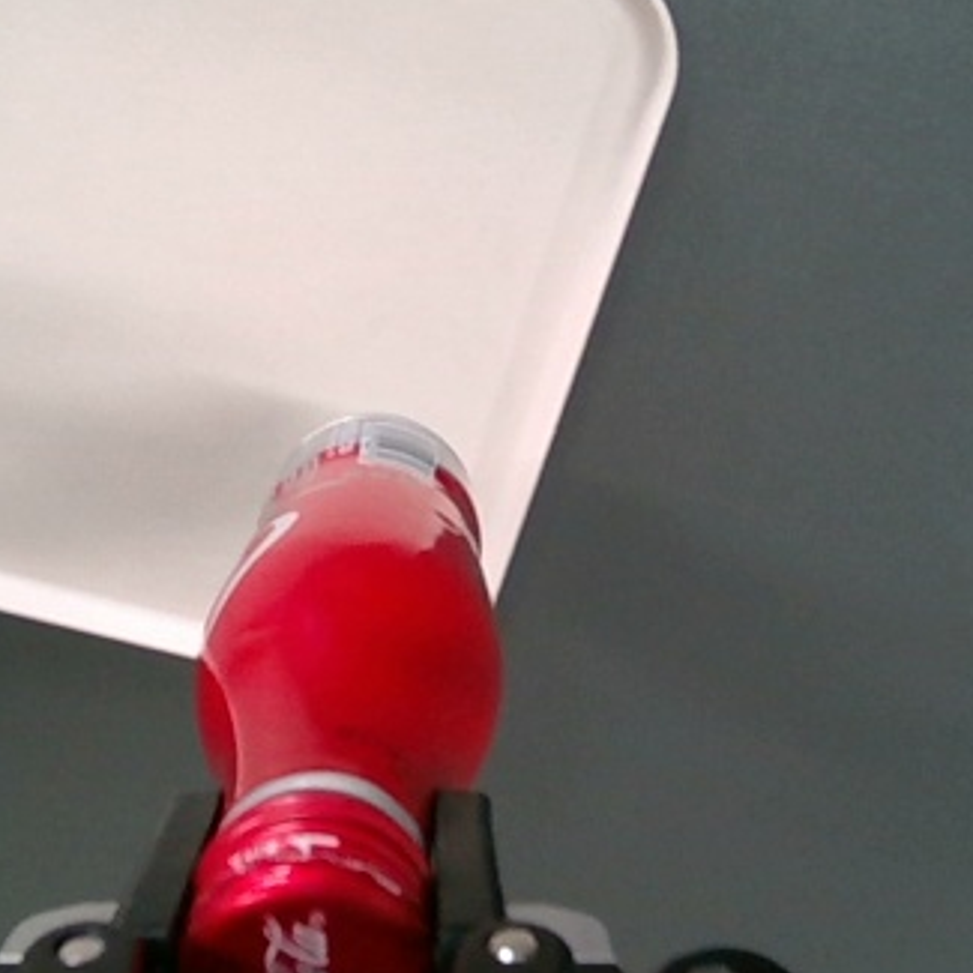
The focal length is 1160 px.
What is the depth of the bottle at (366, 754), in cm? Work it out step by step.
Physical size ≈ 4.1 cm
Edges: (205, 745), (480, 762)
Apparent size = sqrt((480 - 205)^2 + (762 - 745)^2) = 276 px
Distance from the camera = focal length * physical size / apparent size = 1160 * 4.1 / 276 = 17.2 cm
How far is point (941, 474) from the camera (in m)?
0.421
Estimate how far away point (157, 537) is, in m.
0.416
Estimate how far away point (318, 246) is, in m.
0.386
